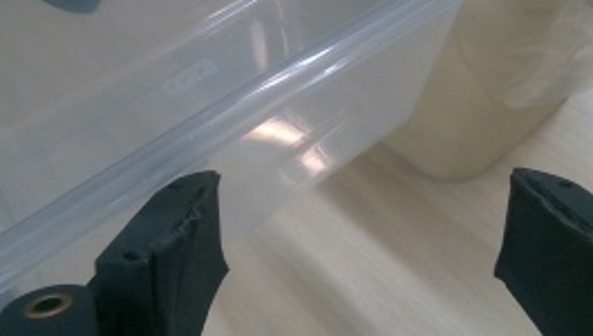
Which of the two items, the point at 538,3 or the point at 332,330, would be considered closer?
the point at 538,3

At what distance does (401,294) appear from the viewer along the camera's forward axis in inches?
9.29

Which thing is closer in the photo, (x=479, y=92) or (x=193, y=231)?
(x=193, y=231)

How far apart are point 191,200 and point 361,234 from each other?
0.181 metres

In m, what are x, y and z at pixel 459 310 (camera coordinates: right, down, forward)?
(0.078, 0.068, 0.229)

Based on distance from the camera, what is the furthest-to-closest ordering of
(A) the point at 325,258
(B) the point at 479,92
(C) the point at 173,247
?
1. (A) the point at 325,258
2. (B) the point at 479,92
3. (C) the point at 173,247

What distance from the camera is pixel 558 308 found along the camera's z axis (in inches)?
3.17

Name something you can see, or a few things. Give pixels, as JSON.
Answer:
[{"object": "box", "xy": [121, 66]}]

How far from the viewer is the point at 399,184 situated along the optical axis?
27.3cm

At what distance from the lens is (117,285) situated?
67 mm

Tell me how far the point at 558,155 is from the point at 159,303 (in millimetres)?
273

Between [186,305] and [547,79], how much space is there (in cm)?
19.1

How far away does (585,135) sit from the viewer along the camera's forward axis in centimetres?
28.7

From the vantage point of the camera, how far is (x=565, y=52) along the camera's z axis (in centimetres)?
19.9

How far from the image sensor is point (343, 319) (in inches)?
9.07

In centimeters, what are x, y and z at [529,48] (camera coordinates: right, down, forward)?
(9.3, -4.8, 19.0)

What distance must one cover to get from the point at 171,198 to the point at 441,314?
0.181 meters

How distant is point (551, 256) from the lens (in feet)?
0.268
